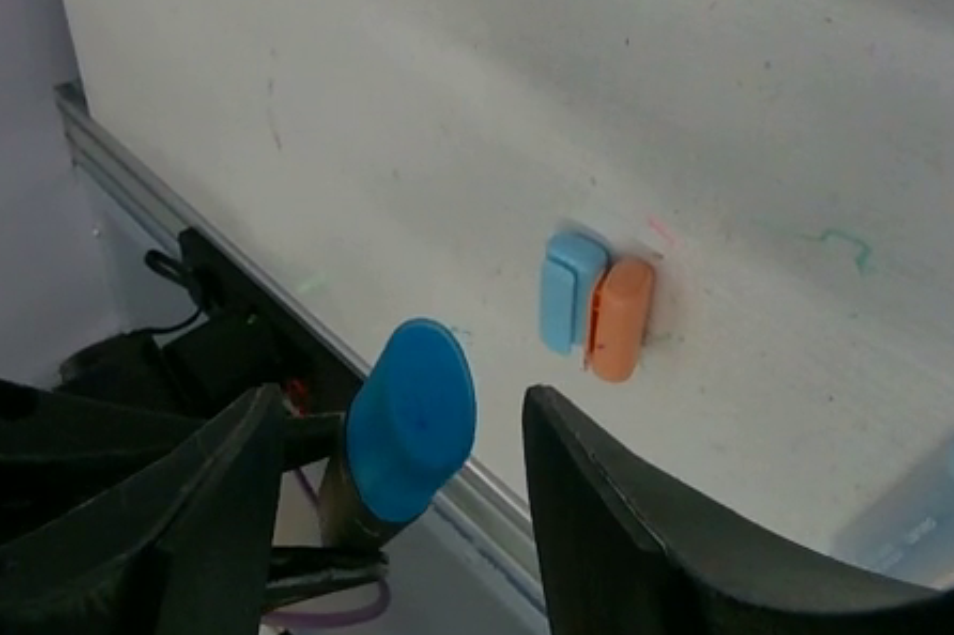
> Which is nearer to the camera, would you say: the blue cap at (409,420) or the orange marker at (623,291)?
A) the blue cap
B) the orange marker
A
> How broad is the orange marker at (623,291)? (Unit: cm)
1.8 centimeters.
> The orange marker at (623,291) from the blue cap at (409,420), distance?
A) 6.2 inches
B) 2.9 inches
A
